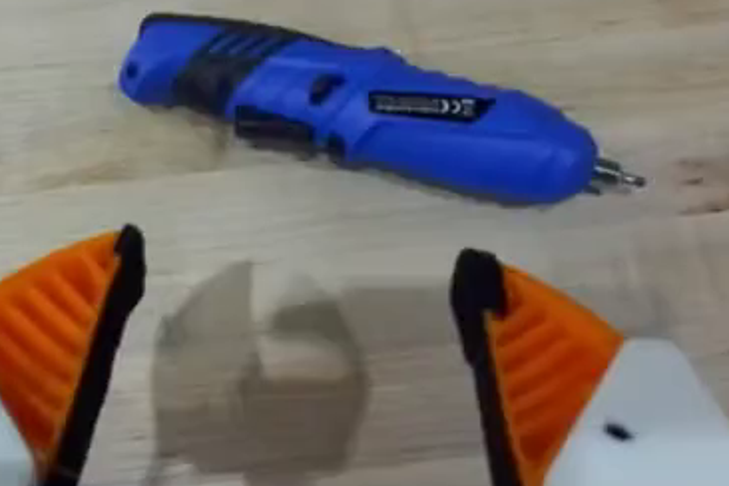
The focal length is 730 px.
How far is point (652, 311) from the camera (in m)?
0.32
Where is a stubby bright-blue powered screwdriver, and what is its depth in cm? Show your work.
Location: (309, 94)
Edge pixels: (129, 51), (620, 166)
Apparent size = sqrt((620 - 129)^2 + (166 - 51)^2) = 504 px
True size ≈ 22.1 cm
Distance from the camera = focal length * true size / apparent size = 730 * 22.1 / 504 = 32.0 cm
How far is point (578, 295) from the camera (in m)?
0.32
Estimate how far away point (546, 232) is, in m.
0.32
